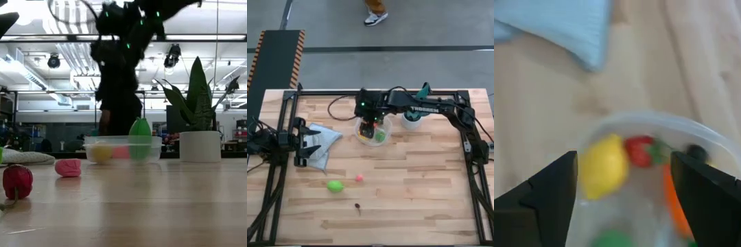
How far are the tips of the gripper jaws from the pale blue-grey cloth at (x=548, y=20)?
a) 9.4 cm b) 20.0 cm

b

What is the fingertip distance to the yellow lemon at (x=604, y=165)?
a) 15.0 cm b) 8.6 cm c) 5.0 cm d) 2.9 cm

b

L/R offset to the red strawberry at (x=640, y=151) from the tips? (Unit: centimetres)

Right 1.9 cm.

